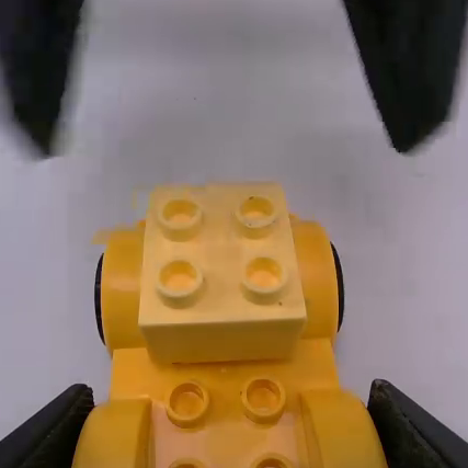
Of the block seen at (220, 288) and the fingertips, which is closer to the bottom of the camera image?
The fingertips are closer to the bottom edge than the block seen at (220, 288).
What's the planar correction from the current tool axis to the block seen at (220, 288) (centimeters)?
Move the gripper 0.2cm to the left and 2.7cm up.
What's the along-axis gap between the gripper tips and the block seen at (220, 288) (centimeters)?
Around 0.6cm to go.
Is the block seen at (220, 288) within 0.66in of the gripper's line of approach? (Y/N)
N.
